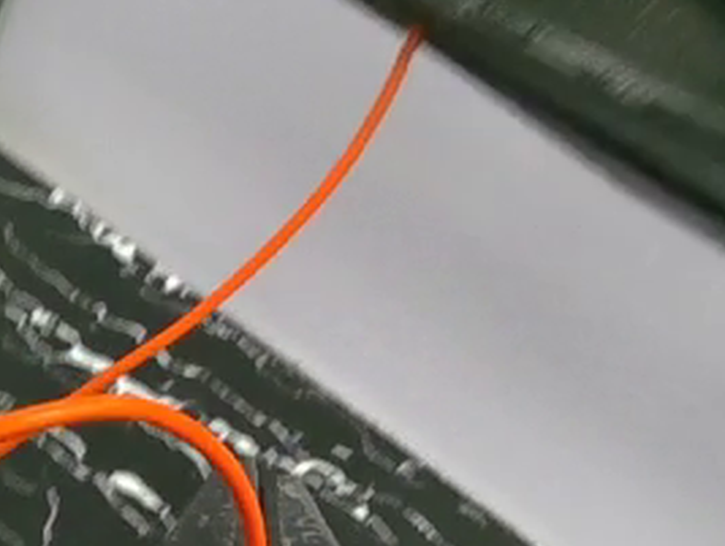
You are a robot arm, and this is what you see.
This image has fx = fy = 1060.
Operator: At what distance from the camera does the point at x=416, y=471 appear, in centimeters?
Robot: Close to 60 cm.
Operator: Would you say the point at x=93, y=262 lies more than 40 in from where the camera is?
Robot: no
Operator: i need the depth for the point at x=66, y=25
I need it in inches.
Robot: Estimated at 25 in.
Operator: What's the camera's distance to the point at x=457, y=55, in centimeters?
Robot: Roughly 14 cm from the viewpoint.
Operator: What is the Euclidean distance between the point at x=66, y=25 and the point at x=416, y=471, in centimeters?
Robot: They're about 34 cm apart.
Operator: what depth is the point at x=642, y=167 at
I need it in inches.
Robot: It's about 5 in away.
